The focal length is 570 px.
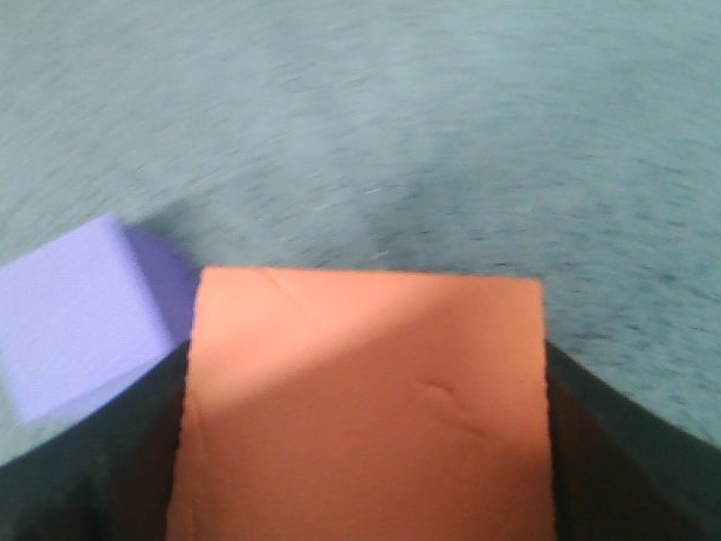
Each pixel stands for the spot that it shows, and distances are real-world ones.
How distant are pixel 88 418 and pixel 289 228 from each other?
0.19 metres

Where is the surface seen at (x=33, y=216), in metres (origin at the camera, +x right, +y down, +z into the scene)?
(-0.166, -0.028, 0.293)

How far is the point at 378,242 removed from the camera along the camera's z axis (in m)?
0.27

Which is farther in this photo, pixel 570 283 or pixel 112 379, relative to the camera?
pixel 570 283

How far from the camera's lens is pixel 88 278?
0.715ft

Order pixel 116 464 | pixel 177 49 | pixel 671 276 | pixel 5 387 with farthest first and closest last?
pixel 177 49 > pixel 5 387 > pixel 671 276 > pixel 116 464

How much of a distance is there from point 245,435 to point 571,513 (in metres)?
0.05

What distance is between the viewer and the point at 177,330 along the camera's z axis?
219mm

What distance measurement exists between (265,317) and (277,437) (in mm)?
20

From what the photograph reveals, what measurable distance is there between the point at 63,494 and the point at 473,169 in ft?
0.76

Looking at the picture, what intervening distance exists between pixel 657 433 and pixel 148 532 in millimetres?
73

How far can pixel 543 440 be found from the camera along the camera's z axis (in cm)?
9.6

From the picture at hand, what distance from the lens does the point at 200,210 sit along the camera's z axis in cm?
28.0

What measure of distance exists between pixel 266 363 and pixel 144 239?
6.38 inches

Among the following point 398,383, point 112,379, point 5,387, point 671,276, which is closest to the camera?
point 398,383

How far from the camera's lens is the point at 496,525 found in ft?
0.30

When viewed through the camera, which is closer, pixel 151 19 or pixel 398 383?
pixel 398 383

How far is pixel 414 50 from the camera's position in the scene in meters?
0.28

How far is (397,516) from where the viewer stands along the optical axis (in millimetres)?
92

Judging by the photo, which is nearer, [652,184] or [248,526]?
[248,526]

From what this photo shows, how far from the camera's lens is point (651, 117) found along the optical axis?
26.3cm

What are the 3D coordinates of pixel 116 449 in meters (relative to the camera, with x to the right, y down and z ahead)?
(-0.032, 0.023, 0.077)

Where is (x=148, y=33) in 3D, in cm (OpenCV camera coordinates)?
(-11.5, -12.8, 30.7)
